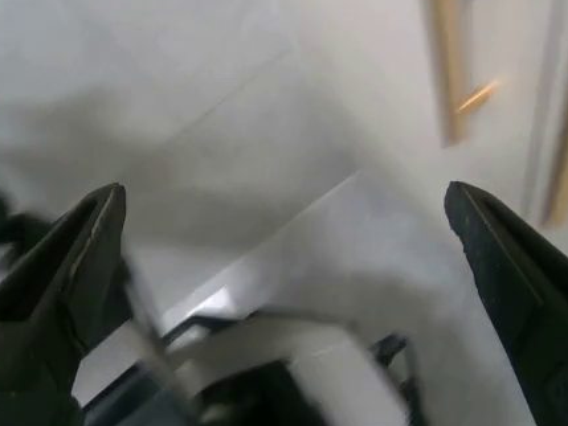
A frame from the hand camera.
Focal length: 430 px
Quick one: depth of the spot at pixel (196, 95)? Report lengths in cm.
Depth: 71.2 cm.

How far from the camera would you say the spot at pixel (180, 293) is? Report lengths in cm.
The spot at pixel (180, 293) sits about 101.6 cm away.

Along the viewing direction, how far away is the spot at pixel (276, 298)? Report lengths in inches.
Somewhere near 35.6 in.

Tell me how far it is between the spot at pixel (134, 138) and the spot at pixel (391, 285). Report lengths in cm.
The distance is about 52.7 cm.

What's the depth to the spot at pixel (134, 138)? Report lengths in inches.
Maybe 27.7 in.

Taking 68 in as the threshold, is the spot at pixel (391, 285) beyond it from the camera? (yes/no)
No

